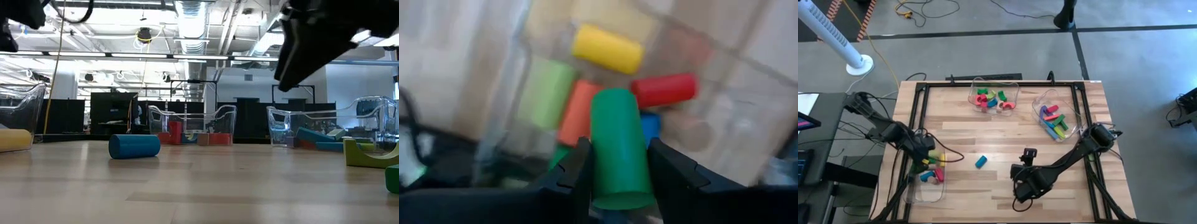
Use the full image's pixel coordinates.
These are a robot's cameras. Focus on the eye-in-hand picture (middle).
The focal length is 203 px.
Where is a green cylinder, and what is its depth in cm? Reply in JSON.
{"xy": [616, 146], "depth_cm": 9.7}
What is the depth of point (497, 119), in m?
0.205
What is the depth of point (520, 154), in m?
0.217
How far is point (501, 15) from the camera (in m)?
0.181
